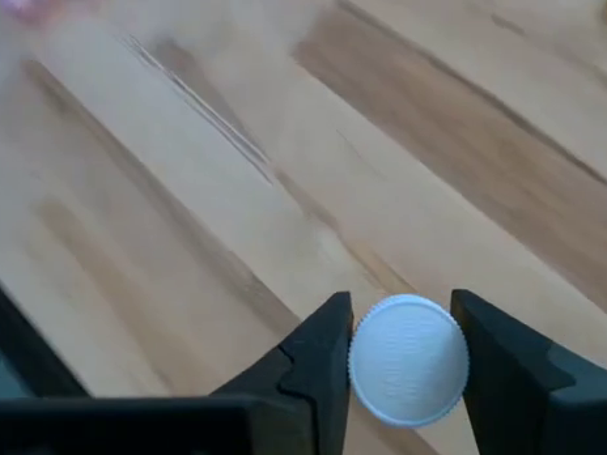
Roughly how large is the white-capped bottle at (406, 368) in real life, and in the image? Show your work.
Actual size ≈ 2.6 cm
Edge pixels: (385, 421), (433, 302)
Apparent size = √((433 - 385)² + (421 - 302)²) = 128 px
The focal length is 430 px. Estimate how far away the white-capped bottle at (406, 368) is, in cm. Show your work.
Depth = focal length · actual size / apparent size = 430 · 2.6 / 128 = 8.7 cm
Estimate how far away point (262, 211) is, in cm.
19.8
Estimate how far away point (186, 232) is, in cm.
20.2
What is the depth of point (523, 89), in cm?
18.9
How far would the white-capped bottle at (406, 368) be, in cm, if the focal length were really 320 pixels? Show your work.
Depth = focal length · actual size / apparent size = 320 · 2.6 / 128 = 6.5 cm
